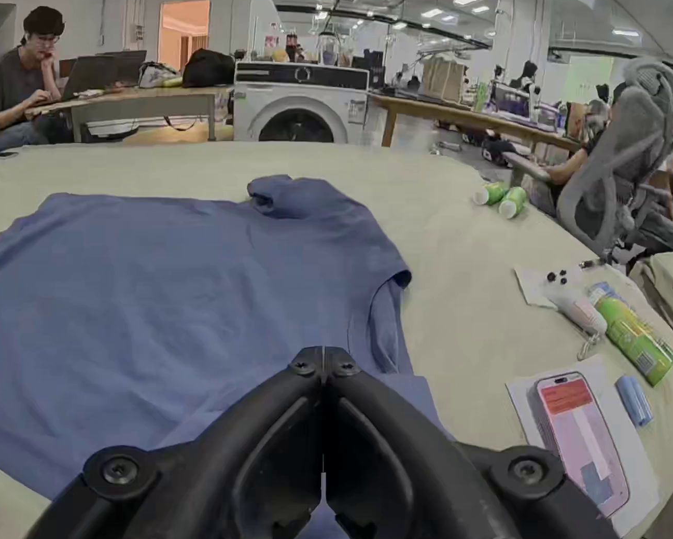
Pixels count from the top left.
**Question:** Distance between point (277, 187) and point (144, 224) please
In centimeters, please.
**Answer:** Approximately 21.1cm

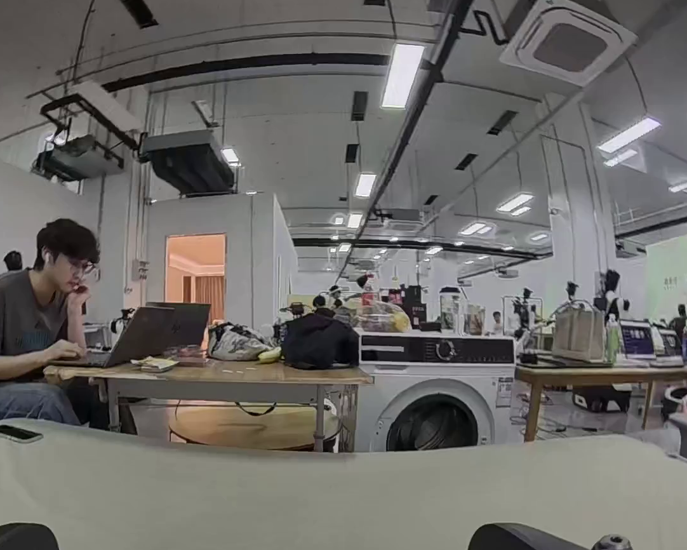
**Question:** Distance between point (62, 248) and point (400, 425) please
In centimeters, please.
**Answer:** Approximately 135.5cm

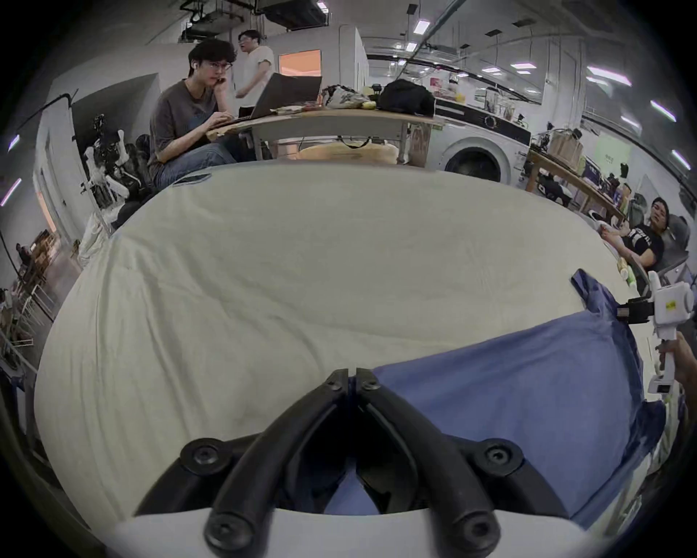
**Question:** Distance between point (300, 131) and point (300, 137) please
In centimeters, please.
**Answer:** Approximately 3.2cm

